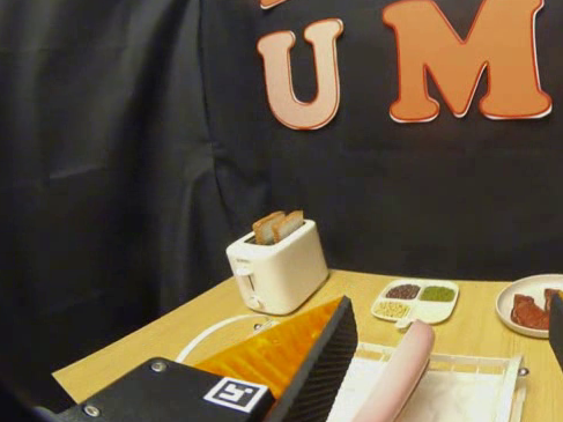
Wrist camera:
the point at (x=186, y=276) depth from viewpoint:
43 inches.
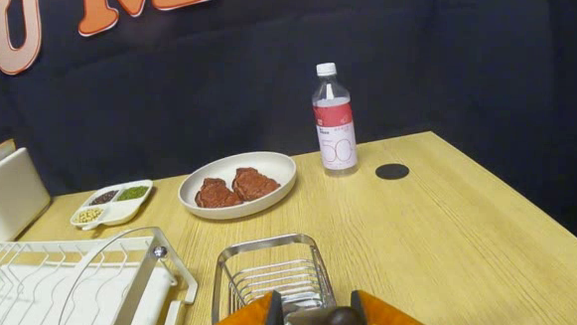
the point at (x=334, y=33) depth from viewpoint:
23 inches.
